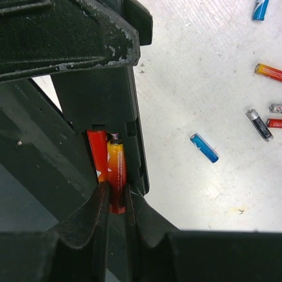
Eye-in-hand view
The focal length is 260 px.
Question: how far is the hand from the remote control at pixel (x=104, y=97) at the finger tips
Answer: It's 5.6 cm.

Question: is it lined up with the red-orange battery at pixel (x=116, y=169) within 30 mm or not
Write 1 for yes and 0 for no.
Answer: 1

